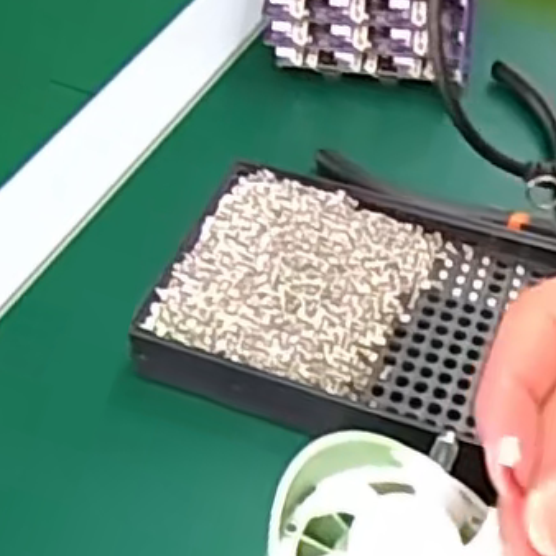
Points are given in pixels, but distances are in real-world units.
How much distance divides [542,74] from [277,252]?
338 mm

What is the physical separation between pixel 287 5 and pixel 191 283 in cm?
15.6

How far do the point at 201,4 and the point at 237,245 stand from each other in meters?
0.185

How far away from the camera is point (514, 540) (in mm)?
229

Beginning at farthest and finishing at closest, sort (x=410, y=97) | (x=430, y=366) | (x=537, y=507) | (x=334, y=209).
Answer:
(x=410, y=97)
(x=334, y=209)
(x=430, y=366)
(x=537, y=507)

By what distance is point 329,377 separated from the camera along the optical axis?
313mm

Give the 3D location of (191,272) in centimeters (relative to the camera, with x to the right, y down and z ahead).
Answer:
(-2.9, -0.2, 33.3)

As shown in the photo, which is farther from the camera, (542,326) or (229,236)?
(229,236)

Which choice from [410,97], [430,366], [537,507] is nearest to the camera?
[537,507]

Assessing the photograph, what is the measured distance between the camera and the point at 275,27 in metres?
0.428

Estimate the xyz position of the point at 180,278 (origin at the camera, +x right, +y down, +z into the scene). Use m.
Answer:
(-0.033, 0.000, 0.332)

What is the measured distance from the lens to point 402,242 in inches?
13.76

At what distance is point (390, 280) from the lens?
338mm

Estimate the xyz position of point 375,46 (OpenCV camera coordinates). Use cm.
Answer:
(4.3, -10.1, 42.5)

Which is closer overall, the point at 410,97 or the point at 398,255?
the point at 398,255

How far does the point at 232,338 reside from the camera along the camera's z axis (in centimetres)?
31.6

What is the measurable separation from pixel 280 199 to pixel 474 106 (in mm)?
133

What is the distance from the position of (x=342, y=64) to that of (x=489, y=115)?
2.71 inches

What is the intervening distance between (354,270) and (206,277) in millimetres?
51

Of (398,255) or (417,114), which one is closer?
(398,255)

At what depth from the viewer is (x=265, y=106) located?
1.430 feet

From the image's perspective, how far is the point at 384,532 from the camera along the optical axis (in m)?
0.247

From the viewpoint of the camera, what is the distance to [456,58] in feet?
1.396
